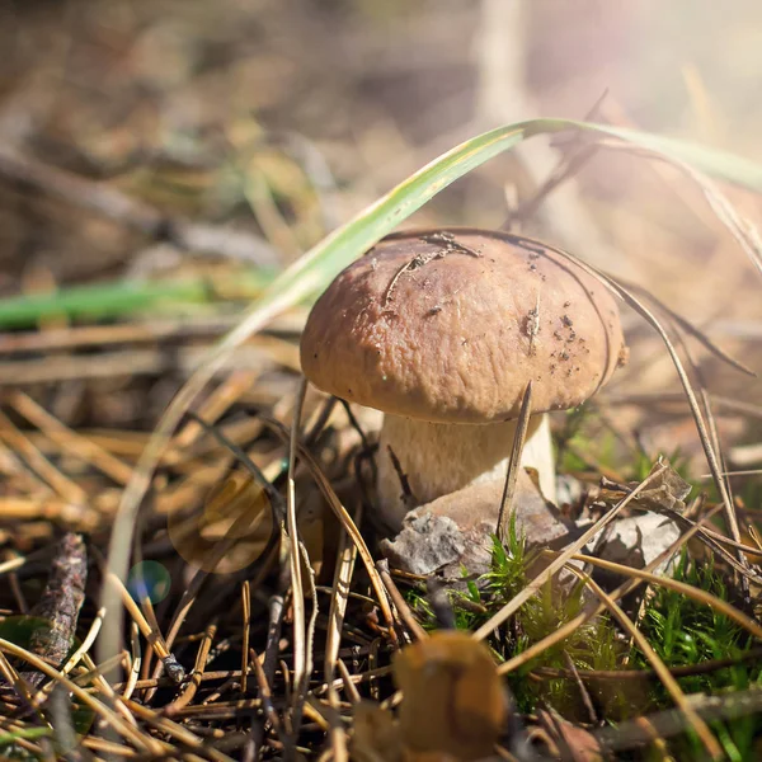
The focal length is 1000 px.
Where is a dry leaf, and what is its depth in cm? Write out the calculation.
Position in the image: (450, 697)
Edge pixels: (434, 633), (465, 761)
Apparent size = √((465 - 434)² + (761 - 633)²) = 132 px
Actual size ≈ 2.1 cm
Distance from the camera = focal length × actual size / apparent size = 1000 × 2.1 / 132 = 15.9 cm
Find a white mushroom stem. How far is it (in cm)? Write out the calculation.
Position in the image: (452, 460)
Edge pixels: (379, 471), (550, 443)
Apparent size = √((550 - 379)² + (471 - 443)²) = 173 px
Actual size ≈ 3.8 cm
Distance from the camera = focal length × actual size / apparent size = 1000 × 3.8 / 173 = 22.0 cm
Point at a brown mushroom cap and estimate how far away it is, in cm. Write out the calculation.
Position in the image: (461, 328)
Edge pixels: (304, 333), (619, 325)
Apparent size = √((619 - 304)² + (333 - 325)²) = 315 px
Actual size ≈ 6.2 cm
Distance from the camera = focal length × actual size / apparent size = 1000 × 6.2 / 315 = 19.7 cm
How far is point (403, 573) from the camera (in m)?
0.200
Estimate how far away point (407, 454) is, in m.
0.222
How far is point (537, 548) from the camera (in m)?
0.203
